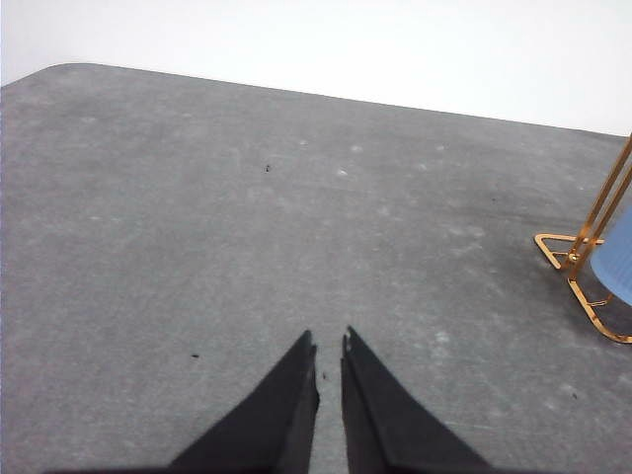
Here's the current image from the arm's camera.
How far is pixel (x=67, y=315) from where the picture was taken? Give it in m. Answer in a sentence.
Looking through the camera, pixel (x=67, y=315) is about 0.26 m away.

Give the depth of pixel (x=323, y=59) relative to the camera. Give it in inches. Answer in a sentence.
In camera coordinates, pixel (x=323, y=59) has a depth of 27 in.

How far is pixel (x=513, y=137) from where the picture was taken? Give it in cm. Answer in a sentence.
The depth of pixel (x=513, y=137) is 65 cm.

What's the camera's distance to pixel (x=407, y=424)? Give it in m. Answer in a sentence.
The depth of pixel (x=407, y=424) is 0.08 m.

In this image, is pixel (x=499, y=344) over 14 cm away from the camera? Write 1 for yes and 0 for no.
1

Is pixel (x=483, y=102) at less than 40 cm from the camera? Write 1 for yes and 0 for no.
0

